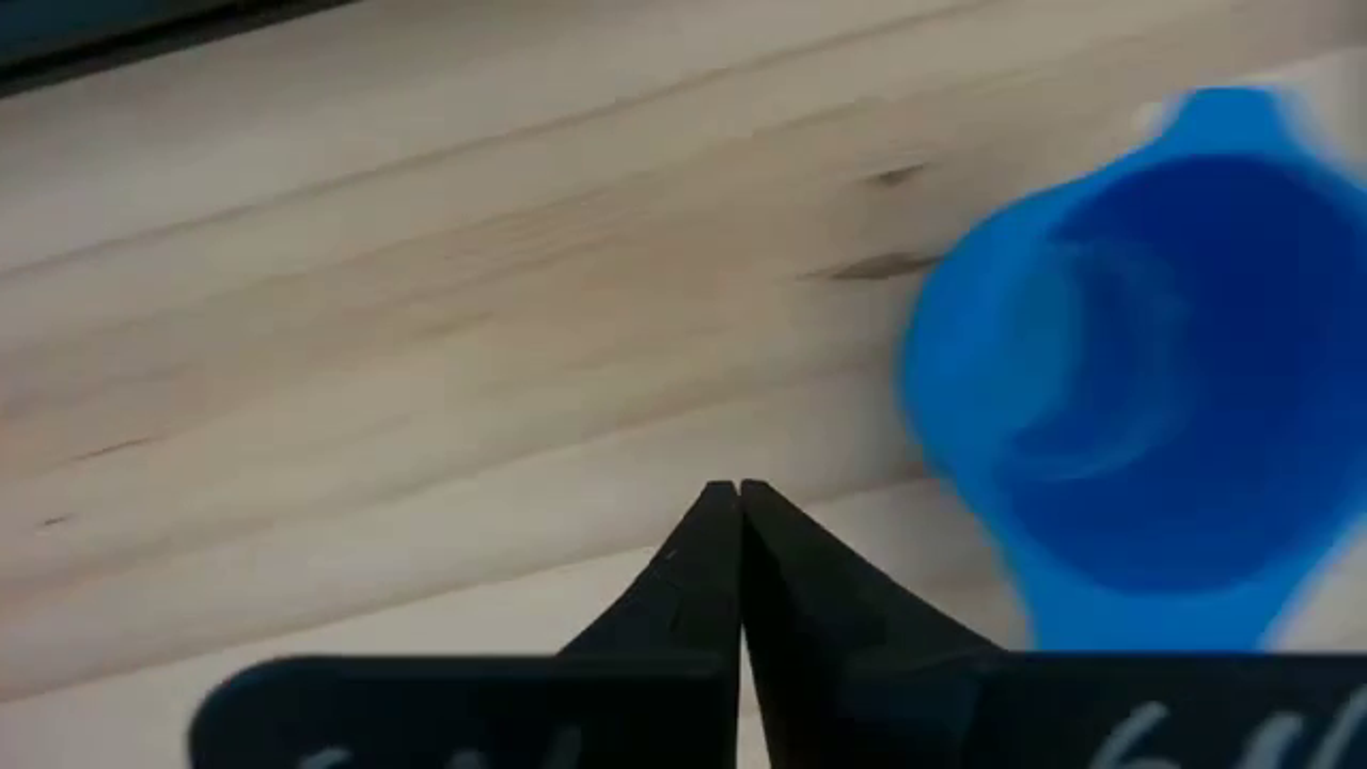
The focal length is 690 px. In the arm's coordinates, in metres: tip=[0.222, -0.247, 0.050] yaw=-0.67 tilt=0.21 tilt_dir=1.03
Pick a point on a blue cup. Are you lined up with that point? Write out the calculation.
Blue cup: at (1137, 355)
Spot straight below the gripper: (725, 426)
Offset right in the picture ≈ 0.099 m
Offset up in the picture ≈ 0.017 m
Picture right, in the arm's axes = (cos(yaw), sin(yaw)) = (cos(-0.67), sin(-0.67)) = (0.784, -0.621)
Picture up, in the arm's axes = (-sin(yaw), cos(yaw)) = (0.621, 0.784)
Move = offset right × picture right + offset up × picture up = 0.099 × (0.784, -0.621) + 0.017 × (0.621, 0.784) = (0.088, -0.048) m
New position = tip + move = (0.222, -0.247) + (0.088, -0.048) = (0.310, -0.295) m
Distance to move = √(0.088² + (-0.048)²) = 0.100 m
Lined up (within 0.02 m)? 0.100 ≥ 0.02, so no
